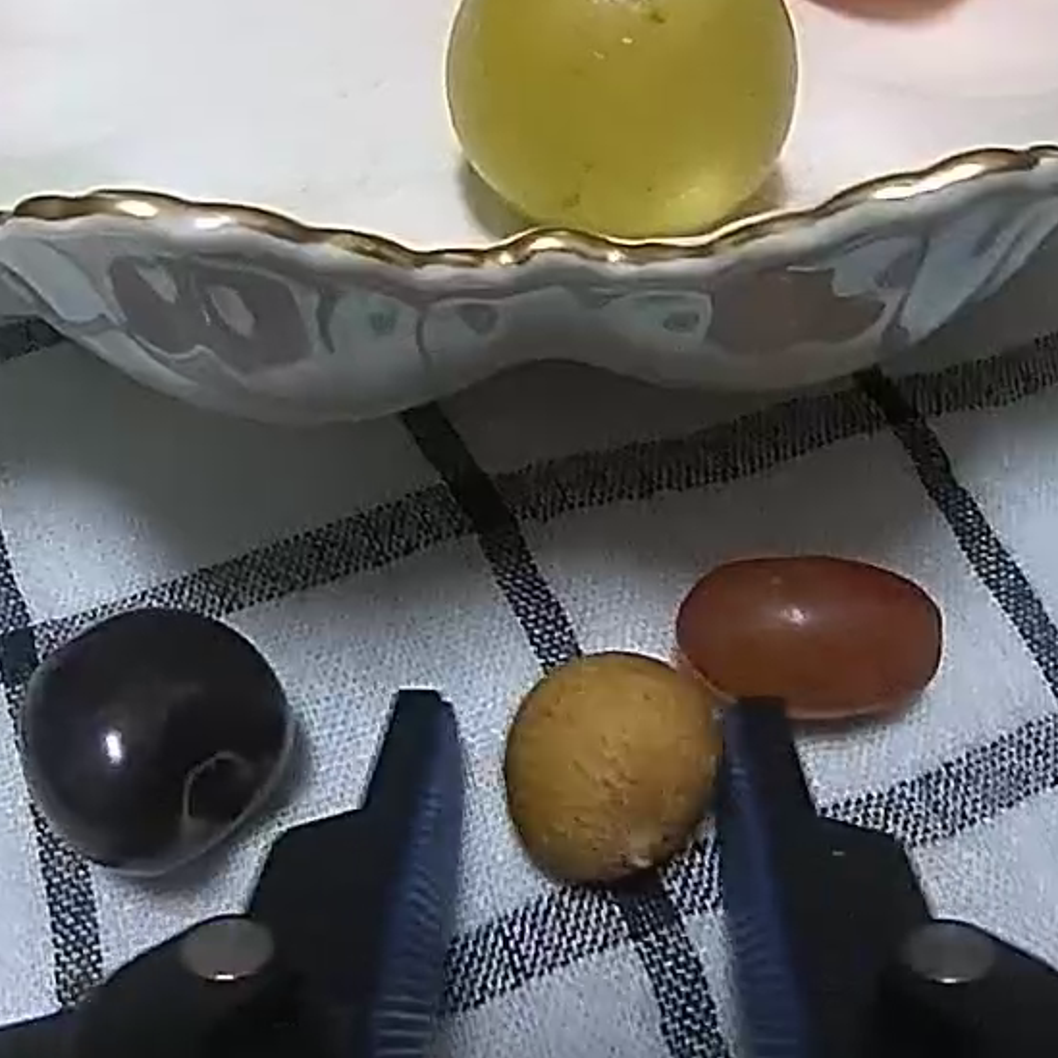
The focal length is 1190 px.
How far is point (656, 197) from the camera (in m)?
0.15
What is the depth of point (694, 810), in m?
0.11
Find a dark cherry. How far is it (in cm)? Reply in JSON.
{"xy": [153, 737], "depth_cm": 10.5}
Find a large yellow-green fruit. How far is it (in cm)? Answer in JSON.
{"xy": [621, 68], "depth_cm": 14.0}
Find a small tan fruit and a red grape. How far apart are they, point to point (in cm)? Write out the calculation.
Small tan fruit: pixel (611, 791), depth ≈ 10.8 cm
Red grape: pixel (808, 640), depth ≈ 12.3 cm
Difference in the image plane ≈ 2.4 cm
Depth difference = 12.3 - 10.8 = 1.5 cm
Total distance = √(difference in the image plane² + depth difference²) = √(2.4² + 1.5²) = 2.8 cm
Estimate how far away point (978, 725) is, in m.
0.13
